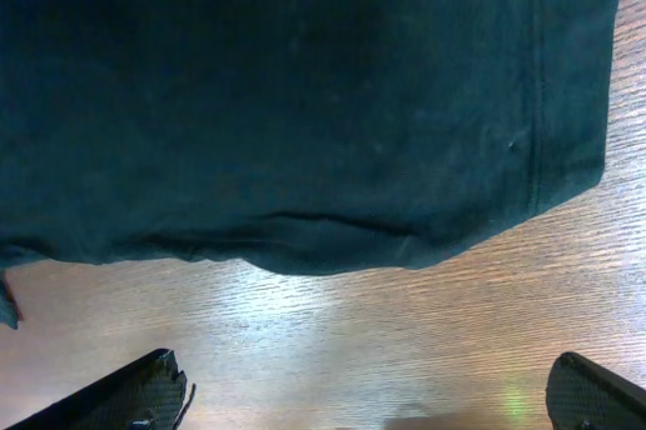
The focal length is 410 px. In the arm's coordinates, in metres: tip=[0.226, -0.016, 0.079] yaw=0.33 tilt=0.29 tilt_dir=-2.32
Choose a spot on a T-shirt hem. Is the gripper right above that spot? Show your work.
T-shirt hem: at (570, 126)
Spot straight below the gripper: (421, 197)
Offset right in the picture ≈ 0.049 m
Offset up in the picture ≈ 0.034 m
Picture right, in the arm's axes = (cos(yaw), sin(yaw)) = (cos(0.33), sin(0.33)) = (0.946, 0.324)
Picture up, in the arm's axes = (-sin(yaw), cos(yaw)) = (-0.324, 0.946)
Move = offset right · picture right + offset up · picture up = 0.049 · (0.946, 0.324) + 0.034 · (-0.324, 0.946) = (0.035, 0.048) m
Target = tip + move = (0.226, -0.016) + (0.035, 0.048) = (0.261, 0.032) m
Distance to move = √(0.035² + 0.048²) = 0.059 m
Lined up (within 0.02 m)? 0.059 ≥ 0.02, so no
